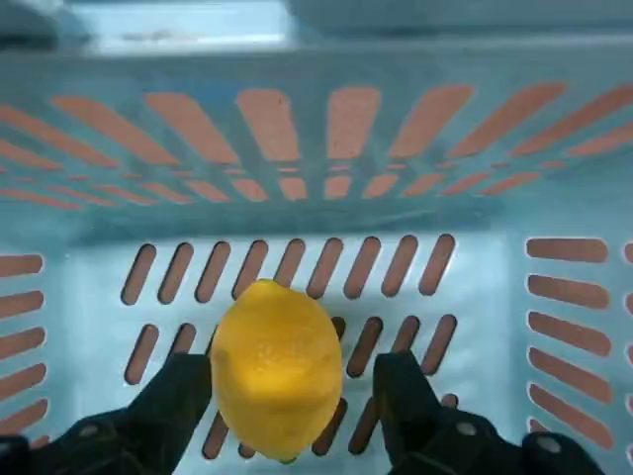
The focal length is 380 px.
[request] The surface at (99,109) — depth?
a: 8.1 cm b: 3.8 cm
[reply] a
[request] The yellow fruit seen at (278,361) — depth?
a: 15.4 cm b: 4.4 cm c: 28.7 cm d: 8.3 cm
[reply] a
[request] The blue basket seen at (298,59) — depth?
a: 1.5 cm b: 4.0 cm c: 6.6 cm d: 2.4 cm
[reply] c
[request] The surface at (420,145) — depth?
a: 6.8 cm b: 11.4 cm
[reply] b
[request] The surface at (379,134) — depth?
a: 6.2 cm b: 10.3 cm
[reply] b
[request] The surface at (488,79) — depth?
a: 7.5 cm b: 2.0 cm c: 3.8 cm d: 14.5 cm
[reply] a
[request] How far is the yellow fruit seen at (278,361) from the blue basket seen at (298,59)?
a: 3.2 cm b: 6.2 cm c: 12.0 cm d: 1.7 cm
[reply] c
